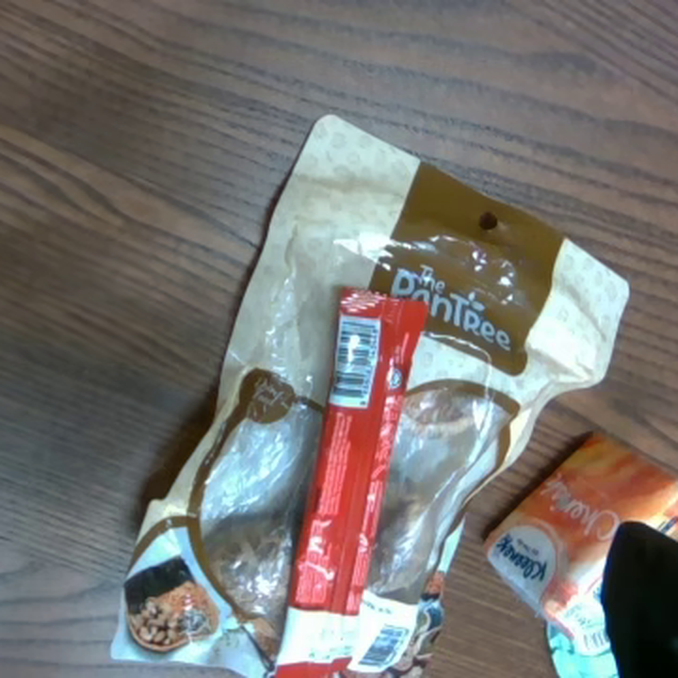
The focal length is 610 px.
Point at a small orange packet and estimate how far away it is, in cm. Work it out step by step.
Position in the image: (605, 488)
Opposite edges: (532, 607), (662, 471)
Span in the image = sqrt((662 - 532)**2 + (607 - 471)**2) = 188 px
Real span ~ 7.5 cm
Distance from the camera = focal length * real span / span in the image = 610 * 7.5 / 188 = 24.3 cm
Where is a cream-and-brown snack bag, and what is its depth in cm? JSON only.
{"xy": [385, 226], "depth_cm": 23.0}
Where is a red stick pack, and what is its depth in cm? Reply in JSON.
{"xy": [334, 614], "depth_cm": 23.9}
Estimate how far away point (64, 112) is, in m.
0.223
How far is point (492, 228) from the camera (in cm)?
24.1
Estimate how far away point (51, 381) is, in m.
0.243
